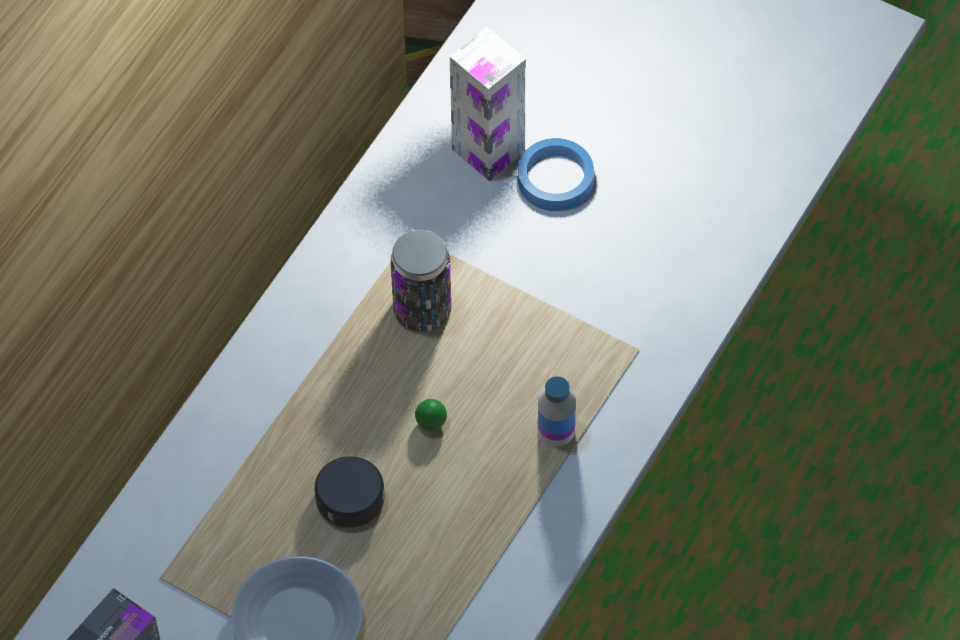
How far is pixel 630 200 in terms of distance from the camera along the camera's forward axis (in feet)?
13.808

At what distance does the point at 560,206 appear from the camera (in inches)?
165.05

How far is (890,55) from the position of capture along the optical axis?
432.7 centimetres

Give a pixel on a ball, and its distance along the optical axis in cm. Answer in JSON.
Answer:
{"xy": [431, 414], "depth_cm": 399.7}

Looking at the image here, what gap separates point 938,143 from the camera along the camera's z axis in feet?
17.390

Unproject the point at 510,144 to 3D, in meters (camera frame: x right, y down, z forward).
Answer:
(0.040, -0.228, 4.201)

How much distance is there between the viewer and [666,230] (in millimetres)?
4184

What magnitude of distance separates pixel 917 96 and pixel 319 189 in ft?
3.372

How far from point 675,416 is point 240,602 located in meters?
0.595

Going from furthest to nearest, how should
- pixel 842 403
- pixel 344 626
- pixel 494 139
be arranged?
pixel 842 403, pixel 494 139, pixel 344 626

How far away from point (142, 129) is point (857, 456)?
130.9 cm

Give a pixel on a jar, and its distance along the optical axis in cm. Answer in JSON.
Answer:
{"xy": [421, 280], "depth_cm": 400.1}

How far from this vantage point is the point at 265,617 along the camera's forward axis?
389.0 cm

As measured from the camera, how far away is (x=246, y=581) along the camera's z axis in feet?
12.787

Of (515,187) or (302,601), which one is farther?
(515,187)

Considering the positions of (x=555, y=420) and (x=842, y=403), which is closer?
(x=555, y=420)

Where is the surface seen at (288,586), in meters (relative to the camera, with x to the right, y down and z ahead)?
(-0.231, 0.322, 3.910)

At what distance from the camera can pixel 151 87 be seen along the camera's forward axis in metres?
4.310

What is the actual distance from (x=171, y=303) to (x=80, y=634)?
1.072m
